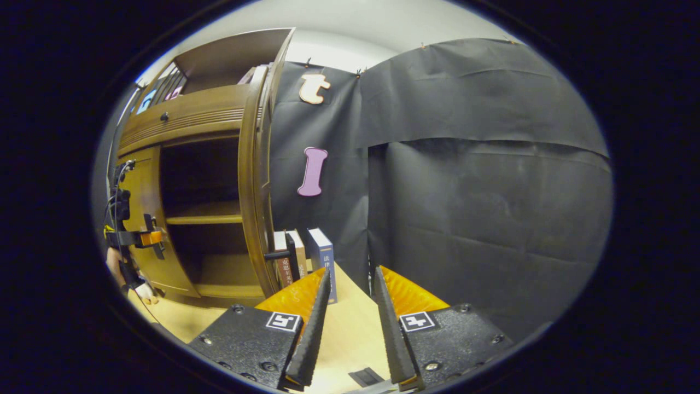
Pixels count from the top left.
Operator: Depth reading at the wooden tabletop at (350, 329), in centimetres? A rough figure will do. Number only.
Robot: 43
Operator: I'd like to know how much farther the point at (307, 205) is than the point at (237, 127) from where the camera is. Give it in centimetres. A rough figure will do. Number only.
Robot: 79
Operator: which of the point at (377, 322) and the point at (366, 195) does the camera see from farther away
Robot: point at (366, 195)
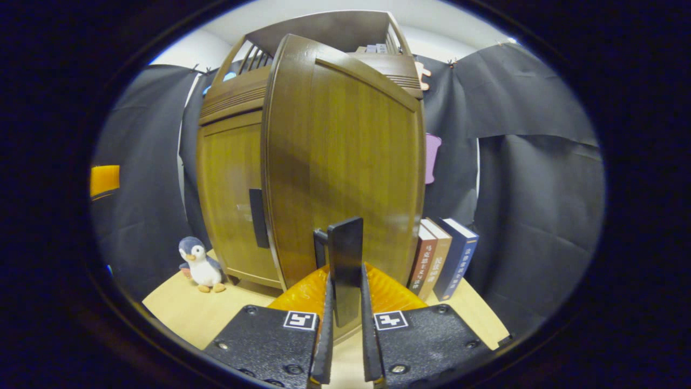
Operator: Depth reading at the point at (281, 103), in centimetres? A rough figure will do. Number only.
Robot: 12
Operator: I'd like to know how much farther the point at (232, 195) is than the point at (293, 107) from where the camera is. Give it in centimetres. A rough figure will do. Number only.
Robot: 22
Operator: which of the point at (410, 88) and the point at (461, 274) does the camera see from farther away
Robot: point at (461, 274)
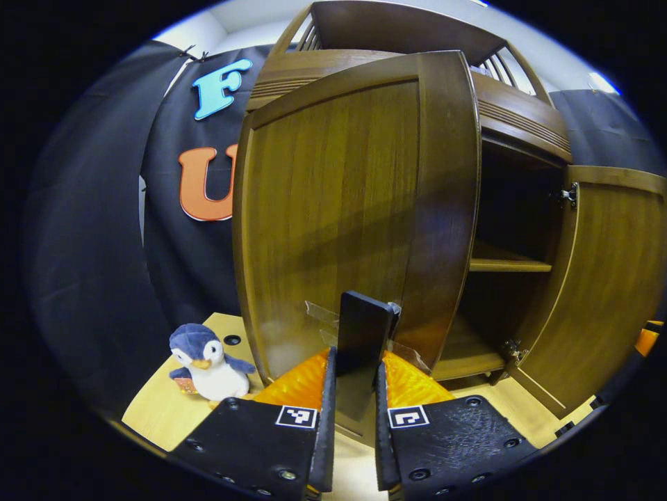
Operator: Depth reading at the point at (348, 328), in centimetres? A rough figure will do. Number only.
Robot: 11
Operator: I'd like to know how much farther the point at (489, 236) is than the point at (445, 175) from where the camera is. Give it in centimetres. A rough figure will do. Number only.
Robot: 35
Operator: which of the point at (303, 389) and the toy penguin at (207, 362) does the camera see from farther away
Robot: toy penguin at (207, 362)
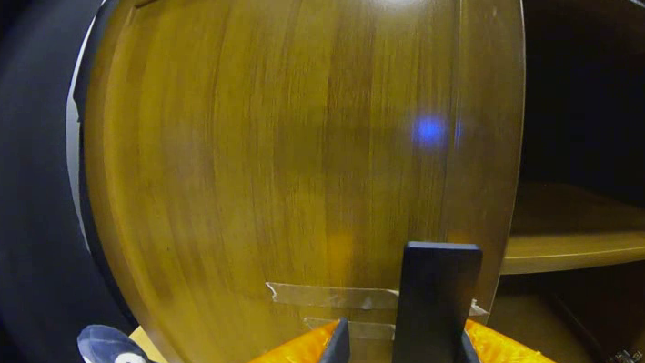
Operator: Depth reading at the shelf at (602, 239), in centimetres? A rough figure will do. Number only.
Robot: 11
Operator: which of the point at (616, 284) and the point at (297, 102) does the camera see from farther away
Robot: point at (616, 284)
